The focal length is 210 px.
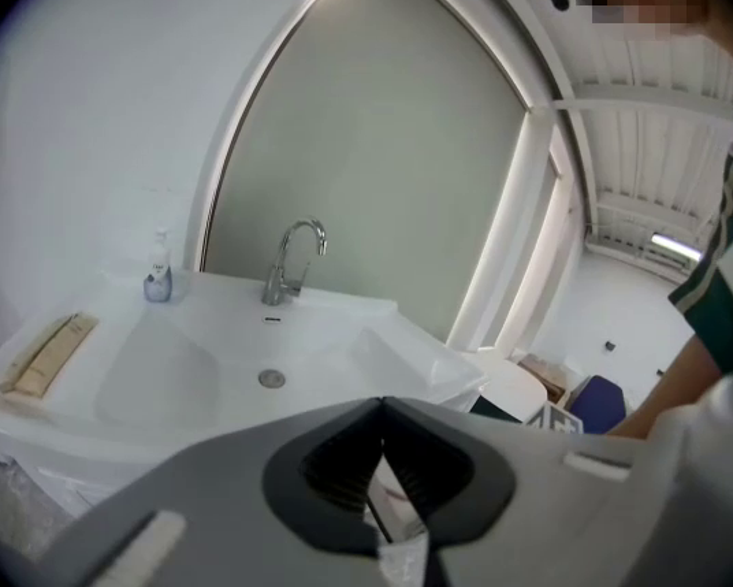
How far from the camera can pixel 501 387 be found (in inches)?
41.13

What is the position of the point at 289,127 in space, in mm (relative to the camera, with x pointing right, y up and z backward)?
(-266, 563, -577)

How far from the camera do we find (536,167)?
3.605 ft

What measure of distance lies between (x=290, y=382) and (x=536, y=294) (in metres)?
2.405

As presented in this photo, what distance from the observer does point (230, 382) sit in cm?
41.1

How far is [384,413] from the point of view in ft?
0.296

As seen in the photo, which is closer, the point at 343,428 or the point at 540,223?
the point at 343,428

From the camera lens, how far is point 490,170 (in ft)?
3.589

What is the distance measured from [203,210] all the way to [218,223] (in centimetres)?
7.0

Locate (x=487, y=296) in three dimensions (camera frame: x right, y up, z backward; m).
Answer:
(0.848, -0.014, -1.314)

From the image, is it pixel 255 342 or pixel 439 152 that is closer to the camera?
pixel 255 342

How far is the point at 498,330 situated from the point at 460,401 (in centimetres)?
193.3

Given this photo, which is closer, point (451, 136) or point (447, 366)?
point (447, 366)

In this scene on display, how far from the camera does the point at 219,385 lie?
38.8 cm

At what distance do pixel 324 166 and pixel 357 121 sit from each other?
23.1 centimetres

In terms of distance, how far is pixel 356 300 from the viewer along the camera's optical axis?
773 mm

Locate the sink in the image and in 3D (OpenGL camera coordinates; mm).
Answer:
(194, 361), at (-395, -152, -383)

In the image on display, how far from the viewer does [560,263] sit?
6.898 ft
